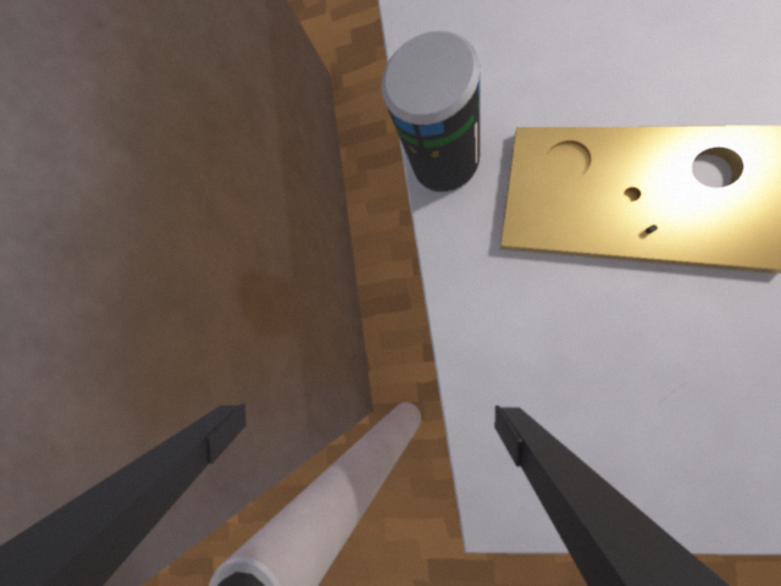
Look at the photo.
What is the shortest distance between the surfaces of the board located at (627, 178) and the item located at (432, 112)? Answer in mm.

29

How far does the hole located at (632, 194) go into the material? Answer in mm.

9

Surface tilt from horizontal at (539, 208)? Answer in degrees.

0

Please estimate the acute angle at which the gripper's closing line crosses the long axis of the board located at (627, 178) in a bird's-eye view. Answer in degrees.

9

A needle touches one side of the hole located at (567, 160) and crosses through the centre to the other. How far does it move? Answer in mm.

37

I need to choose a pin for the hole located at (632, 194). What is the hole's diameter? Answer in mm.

13

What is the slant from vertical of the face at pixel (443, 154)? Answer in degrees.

0

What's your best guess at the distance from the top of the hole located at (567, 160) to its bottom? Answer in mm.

5

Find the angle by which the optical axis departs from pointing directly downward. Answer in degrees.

16

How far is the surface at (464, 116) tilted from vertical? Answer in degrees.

0

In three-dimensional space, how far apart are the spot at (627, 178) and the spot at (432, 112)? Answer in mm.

185

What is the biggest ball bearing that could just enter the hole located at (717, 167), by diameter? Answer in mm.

35

